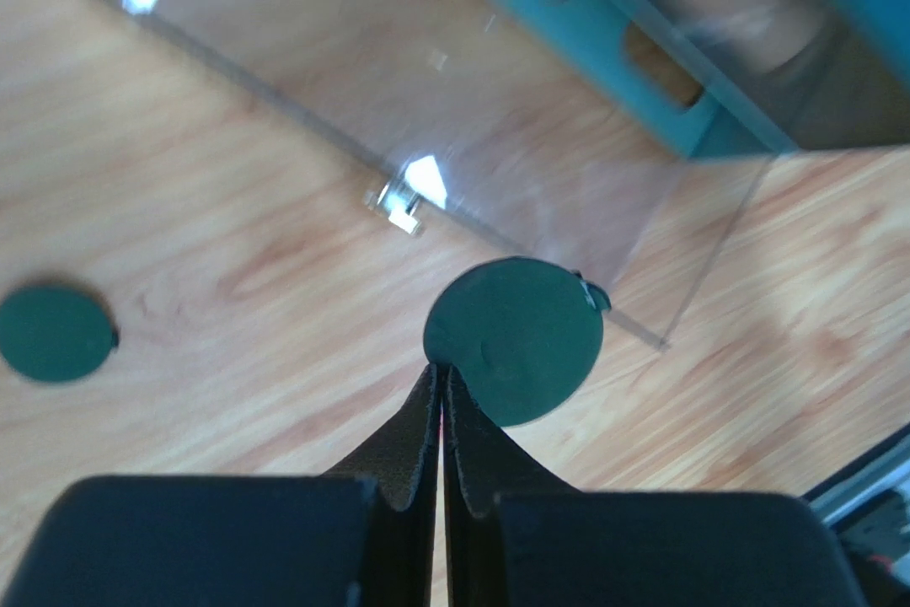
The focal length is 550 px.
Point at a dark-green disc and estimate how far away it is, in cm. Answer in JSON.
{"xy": [514, 323], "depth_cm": 14.1}
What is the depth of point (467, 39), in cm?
30.8
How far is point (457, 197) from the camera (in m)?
0.324
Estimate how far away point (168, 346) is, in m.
0.293
